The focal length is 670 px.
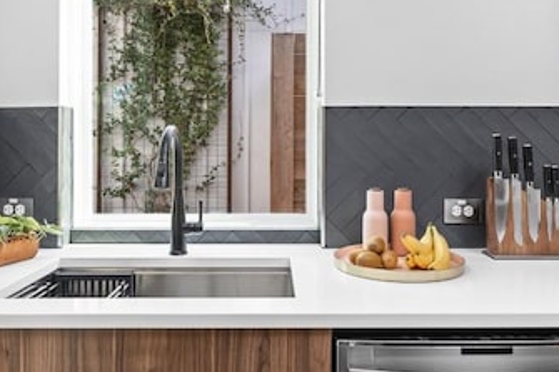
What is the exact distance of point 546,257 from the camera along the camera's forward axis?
207cm

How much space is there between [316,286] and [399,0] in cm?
102

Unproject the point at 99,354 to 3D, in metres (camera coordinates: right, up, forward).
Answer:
(-0.38, -0.35, 1.42)

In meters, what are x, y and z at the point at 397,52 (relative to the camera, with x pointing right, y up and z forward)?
(0.39, 0.44, 2.18)

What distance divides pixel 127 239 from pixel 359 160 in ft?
2.68

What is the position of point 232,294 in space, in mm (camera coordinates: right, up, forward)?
(-143, -326, 2069)

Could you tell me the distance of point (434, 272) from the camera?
1742mm

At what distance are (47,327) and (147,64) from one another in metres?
1.18

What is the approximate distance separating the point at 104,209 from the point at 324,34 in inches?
39.2

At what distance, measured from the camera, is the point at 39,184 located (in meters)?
2.20

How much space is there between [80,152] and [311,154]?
81 cm

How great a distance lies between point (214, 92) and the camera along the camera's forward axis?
236 centimetres

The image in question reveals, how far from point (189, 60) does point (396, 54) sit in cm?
72

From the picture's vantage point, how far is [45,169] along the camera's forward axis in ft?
7.21

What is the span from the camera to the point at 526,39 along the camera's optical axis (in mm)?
2182

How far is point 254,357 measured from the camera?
1.44 meters

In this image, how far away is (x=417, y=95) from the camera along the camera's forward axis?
7.19 ft

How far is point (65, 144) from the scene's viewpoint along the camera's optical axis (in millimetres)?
2253
